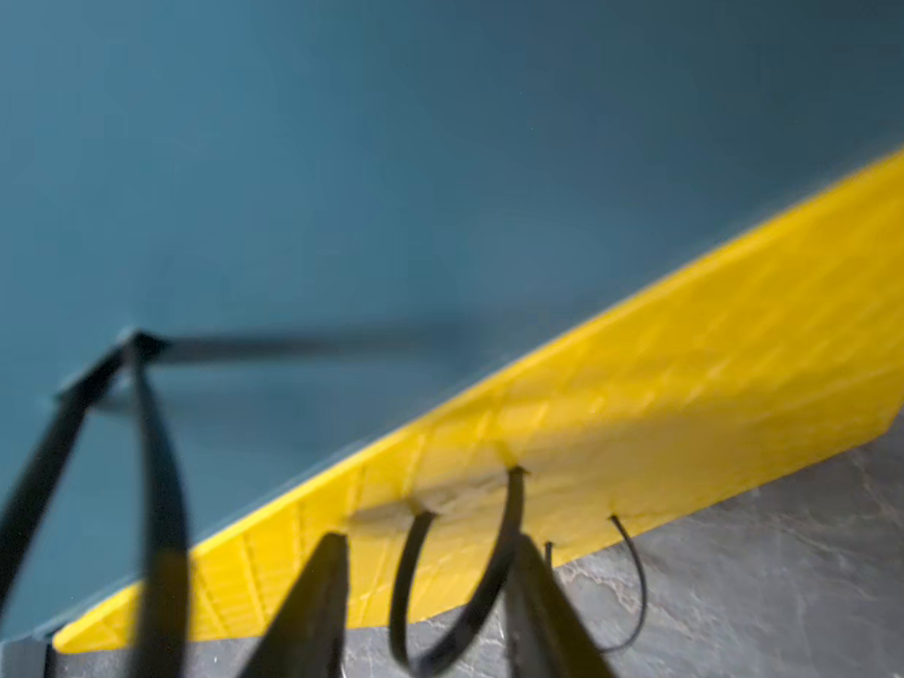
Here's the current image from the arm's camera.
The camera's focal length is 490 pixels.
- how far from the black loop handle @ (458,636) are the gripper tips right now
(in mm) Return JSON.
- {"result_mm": 13}
